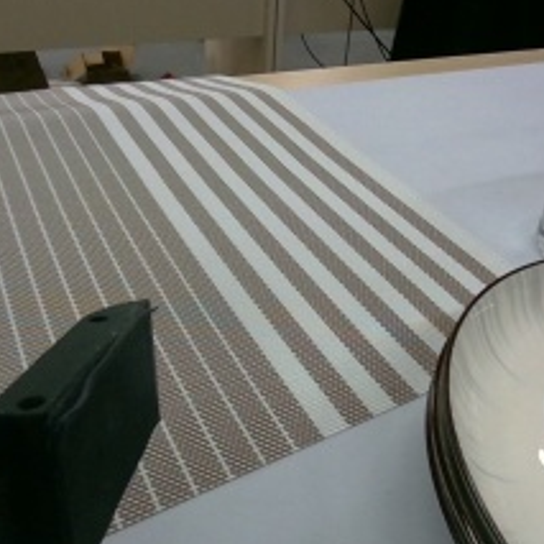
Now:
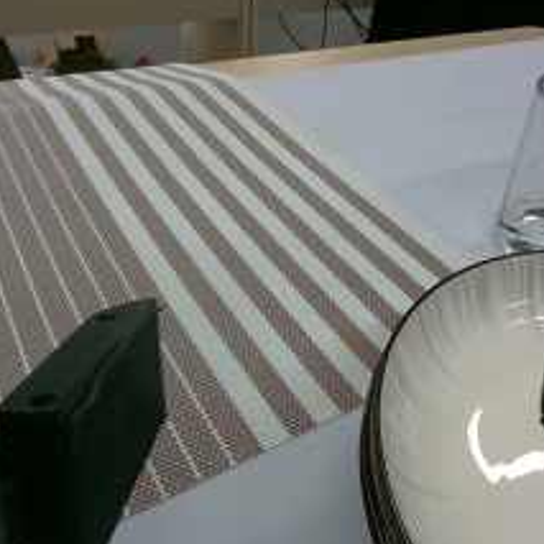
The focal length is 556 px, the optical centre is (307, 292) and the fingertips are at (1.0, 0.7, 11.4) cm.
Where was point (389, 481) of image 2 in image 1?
[463, 464]
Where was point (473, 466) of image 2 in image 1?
[535, 457]
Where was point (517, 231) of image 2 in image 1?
out of view
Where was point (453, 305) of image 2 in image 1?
[508, 303]
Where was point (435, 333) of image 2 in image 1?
[492, 330]
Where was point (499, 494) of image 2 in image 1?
out of view
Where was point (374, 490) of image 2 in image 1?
[448, 469]
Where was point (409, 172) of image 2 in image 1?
[450, 182]
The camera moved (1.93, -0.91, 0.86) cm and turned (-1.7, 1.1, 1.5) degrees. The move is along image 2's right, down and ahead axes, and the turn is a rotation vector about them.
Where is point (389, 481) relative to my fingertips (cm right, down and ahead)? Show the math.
Match in image 1: (463, 464)
Lens distortion: small
With the camera's turn undone = (463, 464) rotated by (1.7, -1.1, -1.5) degrees = (454, 441)
Shift in x = 454 - 389 = 65 px
Pixels from centre = 454 - 307 = 147 px
Depth = (focal length * move right - pixels from centre * move ahead) / shift = (556 * 1.93 - 147 * 0.86) / 65 = (1073.08 - 126.42) / 65 = 946.66 / 65 = 14.6 cm
Right of the camera = (x - centre x) * depth / focal length = (389 - 307) * 14.6 / 556 = 2.2 cm
Down from the camera = (y - centre y) * depth / focal length = (481 - 292) * 14.6 / 556 = 5.0 cm
From the fingertips = (right, down, depth) - fingertips = (2.2, 5.0, 14.6) - (1.0, 0.7, 11.4) = (1.2, 4.3, 3.2) cm
Would the fingertips close on that exact spot? no
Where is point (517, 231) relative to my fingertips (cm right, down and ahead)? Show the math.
Match in image 1: out of view, so can't triangulate
Depth by eye ~ 29.5 cm
Right of the camera = (x - centre x) * depth / focal length = (517 - 307) * 29.5 / 556 = 11.1 cm
Down from the camera = (y - centre y) * depth / focal length = (231 - 292) * 29.5 / 556 = -3.2 cm
From the fingertips = (right, down, depth) - fingertips = (11.1, -3.2, 29.5) - (1.0, 0.7, 11.4) = (10.1, -3.9, 18.1) cm
Would the fingertips close on that exact spot? no
